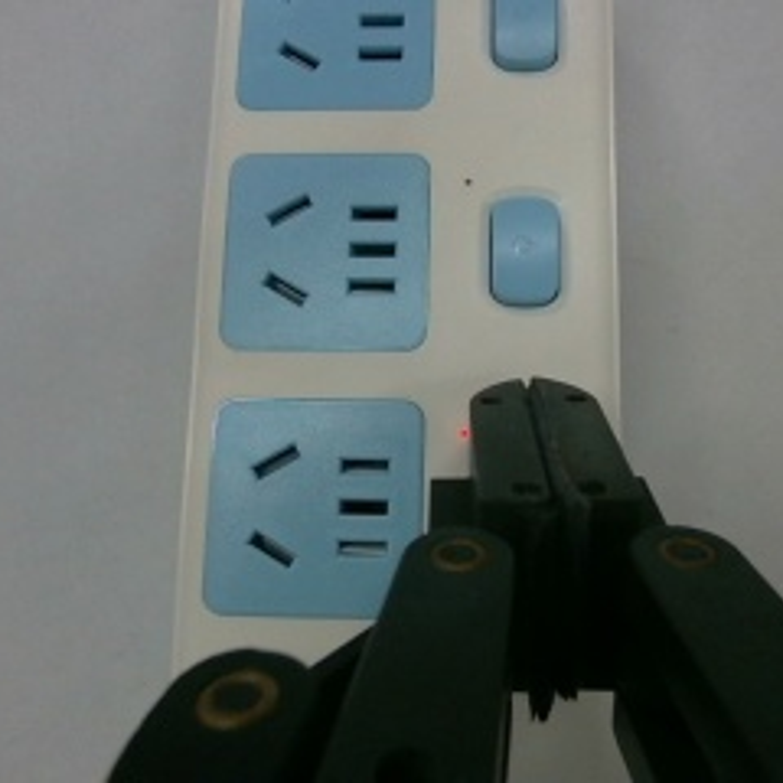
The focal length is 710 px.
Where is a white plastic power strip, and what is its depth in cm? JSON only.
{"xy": [510, 128], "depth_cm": 12.1}
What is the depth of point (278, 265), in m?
0.118
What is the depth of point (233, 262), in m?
0.119
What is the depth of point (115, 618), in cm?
13.9
